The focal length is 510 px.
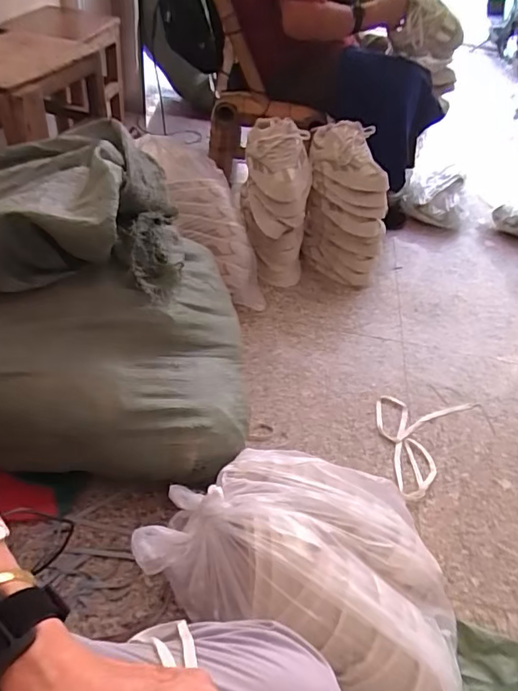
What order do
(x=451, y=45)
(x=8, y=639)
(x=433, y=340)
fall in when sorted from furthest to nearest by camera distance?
(x=451, y=45)
(x=433, y=340)
(x=8, y=639)

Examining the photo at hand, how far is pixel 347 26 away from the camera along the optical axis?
1.36 m

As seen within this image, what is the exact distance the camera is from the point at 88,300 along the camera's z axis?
0.74 m

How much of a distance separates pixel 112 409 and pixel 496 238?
1498 mm

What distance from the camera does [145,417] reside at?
2.429 ft

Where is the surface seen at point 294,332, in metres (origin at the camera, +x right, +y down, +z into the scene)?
(0.087, -0.032, 1.251)

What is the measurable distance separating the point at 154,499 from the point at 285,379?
39.6cm

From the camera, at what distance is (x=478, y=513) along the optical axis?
3.074 feet

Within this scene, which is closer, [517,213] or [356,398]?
[356,398]

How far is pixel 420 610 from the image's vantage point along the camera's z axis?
70.5cm

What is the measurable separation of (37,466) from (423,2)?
5.159 ft

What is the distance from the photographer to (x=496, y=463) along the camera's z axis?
1029mm

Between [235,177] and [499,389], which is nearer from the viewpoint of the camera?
[499,389]

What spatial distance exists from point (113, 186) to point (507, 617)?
88.2 centimetres

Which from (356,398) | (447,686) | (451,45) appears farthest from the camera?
(451,45)

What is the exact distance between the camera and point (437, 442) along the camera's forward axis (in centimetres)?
104.7

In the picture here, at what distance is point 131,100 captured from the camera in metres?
1.73

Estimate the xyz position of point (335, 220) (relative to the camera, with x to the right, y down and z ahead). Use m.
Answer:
(0.203, -0.328, 1.336)

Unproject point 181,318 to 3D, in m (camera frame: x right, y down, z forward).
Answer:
(-0.124, -0.043, 0.811)

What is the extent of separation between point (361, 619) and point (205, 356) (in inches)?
17.73

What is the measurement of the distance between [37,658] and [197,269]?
2.312 ft

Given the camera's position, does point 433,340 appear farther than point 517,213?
No

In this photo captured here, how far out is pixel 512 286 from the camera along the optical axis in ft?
5.04
